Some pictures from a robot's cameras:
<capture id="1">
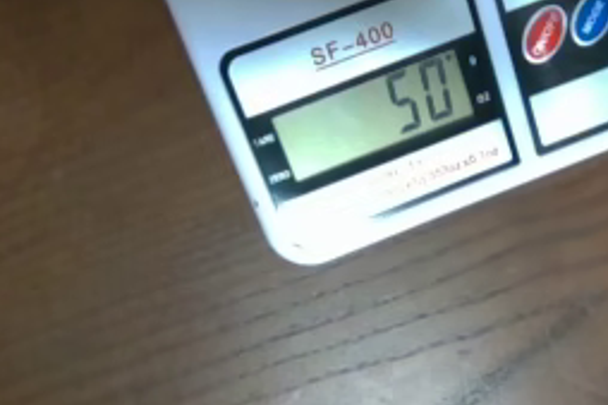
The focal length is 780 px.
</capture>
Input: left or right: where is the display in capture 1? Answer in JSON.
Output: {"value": "right"}
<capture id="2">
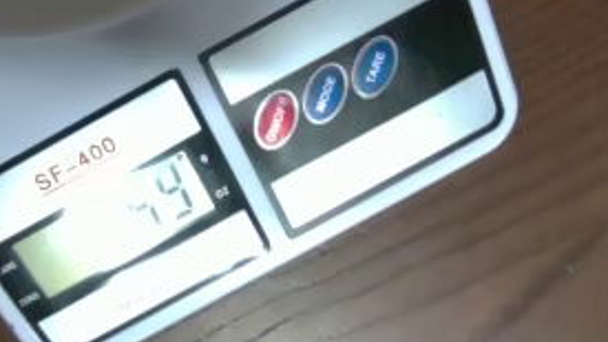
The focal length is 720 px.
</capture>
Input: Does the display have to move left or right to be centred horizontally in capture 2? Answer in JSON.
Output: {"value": "right"}
